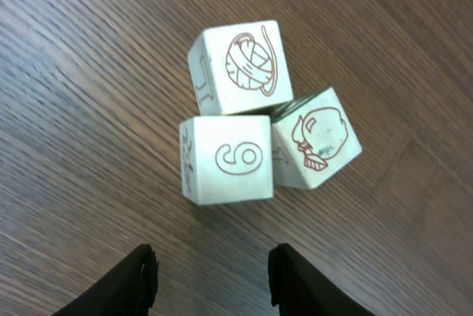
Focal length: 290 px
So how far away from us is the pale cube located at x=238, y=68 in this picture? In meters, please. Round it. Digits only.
0.10
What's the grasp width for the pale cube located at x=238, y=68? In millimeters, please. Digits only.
37
